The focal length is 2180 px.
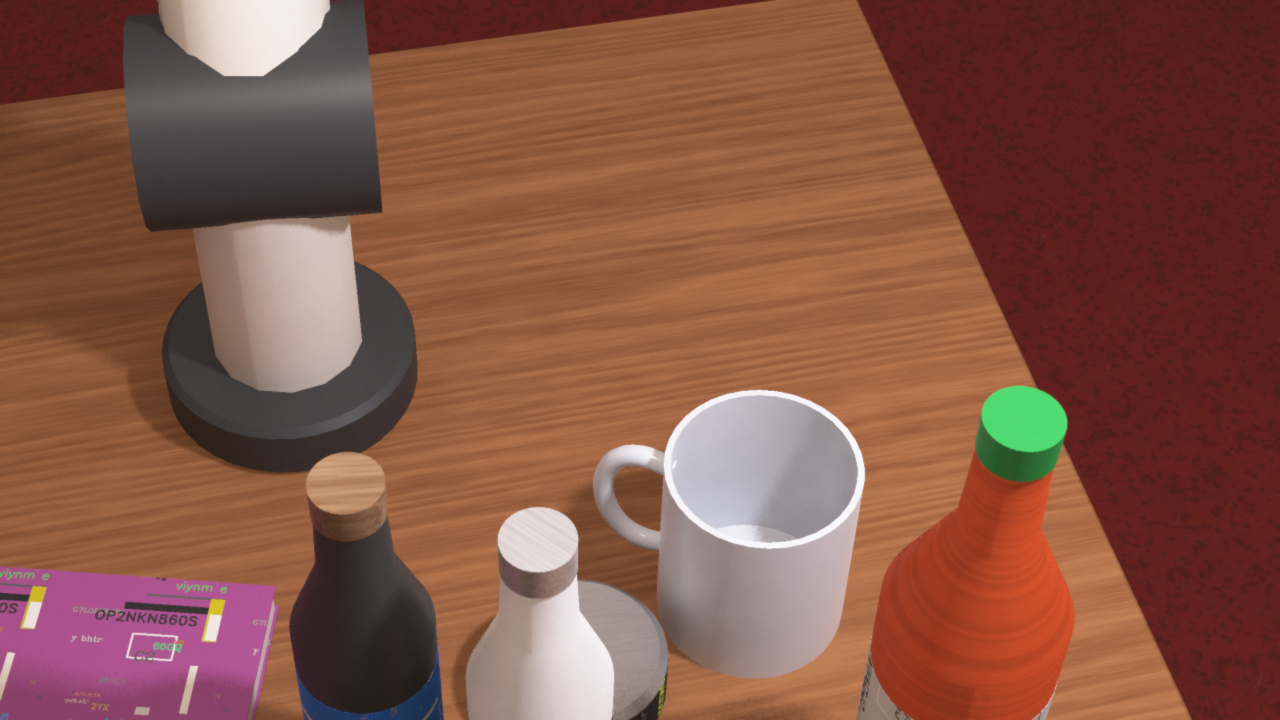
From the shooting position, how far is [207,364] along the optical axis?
3.681ft

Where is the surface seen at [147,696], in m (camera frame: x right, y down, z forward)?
(-0.228, 0.156, 1.012)

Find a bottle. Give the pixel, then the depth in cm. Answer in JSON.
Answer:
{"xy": [361, 607], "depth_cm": 86.0}

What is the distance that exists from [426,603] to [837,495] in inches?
9.38

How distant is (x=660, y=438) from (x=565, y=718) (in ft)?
0.991

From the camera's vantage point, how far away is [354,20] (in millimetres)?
991

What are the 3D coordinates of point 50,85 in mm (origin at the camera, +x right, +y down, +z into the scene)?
(-620, -289, 2294)

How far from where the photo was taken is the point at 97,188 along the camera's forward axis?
49.33 inches

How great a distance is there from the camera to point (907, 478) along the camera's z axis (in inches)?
44.49

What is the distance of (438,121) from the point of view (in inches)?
51.08

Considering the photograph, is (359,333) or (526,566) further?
(359,333)

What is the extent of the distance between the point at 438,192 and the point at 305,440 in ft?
0.709

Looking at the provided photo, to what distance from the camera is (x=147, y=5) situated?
2382mm

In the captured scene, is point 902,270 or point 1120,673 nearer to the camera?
point 1120,673

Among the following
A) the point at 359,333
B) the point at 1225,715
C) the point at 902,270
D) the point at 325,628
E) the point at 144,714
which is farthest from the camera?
the point at 1225,715

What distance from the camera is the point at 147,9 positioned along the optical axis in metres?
2.378

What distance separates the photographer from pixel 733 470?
106.7cm

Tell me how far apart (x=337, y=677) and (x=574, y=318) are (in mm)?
363
